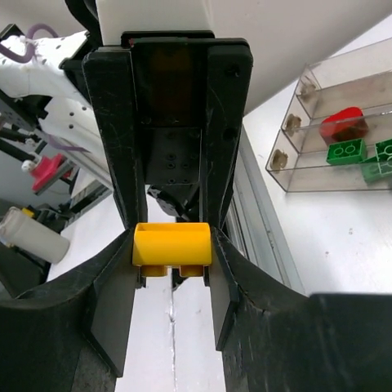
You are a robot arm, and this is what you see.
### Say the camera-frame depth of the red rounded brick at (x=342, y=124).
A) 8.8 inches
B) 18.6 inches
B

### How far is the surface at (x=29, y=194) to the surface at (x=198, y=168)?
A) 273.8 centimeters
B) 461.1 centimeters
A

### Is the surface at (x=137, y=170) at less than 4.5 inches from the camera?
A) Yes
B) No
B

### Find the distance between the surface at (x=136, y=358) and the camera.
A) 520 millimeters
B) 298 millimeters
A

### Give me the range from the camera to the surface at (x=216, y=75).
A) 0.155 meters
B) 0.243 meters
A

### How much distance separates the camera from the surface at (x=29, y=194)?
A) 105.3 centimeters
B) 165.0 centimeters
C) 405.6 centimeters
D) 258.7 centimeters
D

